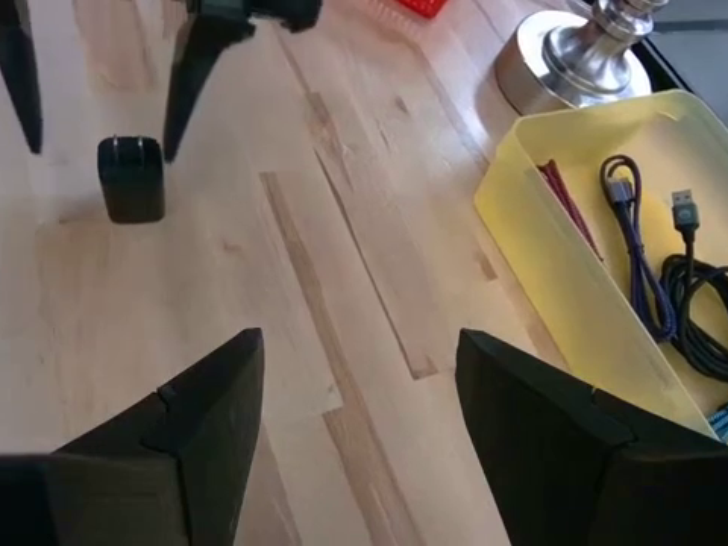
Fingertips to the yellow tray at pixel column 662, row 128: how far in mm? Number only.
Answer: 402
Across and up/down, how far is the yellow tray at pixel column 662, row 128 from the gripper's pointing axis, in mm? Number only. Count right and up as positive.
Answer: 258, 28
